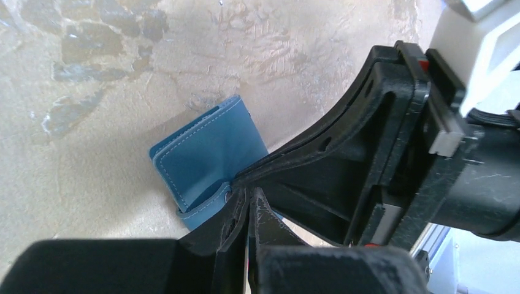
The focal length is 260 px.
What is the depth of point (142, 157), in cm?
15.8
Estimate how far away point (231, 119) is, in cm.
17.6
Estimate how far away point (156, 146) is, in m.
0.159
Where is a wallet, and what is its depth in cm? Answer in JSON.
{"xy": [199, 157], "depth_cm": 16.2}
